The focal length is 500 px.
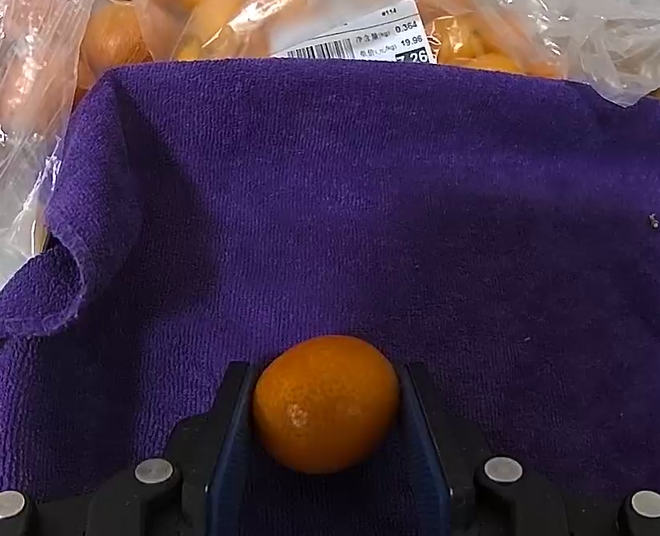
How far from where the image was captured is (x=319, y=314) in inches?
5.51

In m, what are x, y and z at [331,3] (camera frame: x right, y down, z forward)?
(0.001, -0.093, 0.158)

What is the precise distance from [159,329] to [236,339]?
22 mm

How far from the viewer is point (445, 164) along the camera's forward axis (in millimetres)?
166

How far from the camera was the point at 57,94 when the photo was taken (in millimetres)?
133

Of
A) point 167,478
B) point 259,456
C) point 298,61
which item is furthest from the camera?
point 298,61

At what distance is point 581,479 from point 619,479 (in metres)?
0.014

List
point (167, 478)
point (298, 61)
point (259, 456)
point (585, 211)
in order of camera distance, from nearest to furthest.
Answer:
point (167, 478) < point (259, 456) < point (298, 61) < point (585, 211)

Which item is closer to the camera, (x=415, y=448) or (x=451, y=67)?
(x=415, y=448)

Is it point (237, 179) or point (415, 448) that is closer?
point (415, 448)

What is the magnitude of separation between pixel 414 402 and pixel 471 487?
2.9 centimetres

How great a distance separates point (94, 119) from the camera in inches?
5.02

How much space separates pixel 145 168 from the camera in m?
0.144

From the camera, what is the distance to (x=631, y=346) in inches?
5.55

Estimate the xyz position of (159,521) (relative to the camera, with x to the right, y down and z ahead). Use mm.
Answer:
(-27, 41, 70)

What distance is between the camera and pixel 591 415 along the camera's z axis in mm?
128

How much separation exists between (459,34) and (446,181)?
0.189 feet

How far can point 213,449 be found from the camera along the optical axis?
85 mm

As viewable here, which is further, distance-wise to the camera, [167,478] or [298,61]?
[298,61]

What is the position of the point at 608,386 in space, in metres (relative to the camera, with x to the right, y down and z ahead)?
(0.086, 0.037, 0.134)

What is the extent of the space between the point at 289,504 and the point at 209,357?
0.147ft

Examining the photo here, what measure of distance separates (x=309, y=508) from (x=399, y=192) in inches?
4.03

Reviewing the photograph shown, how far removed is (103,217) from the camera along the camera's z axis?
0.372ft
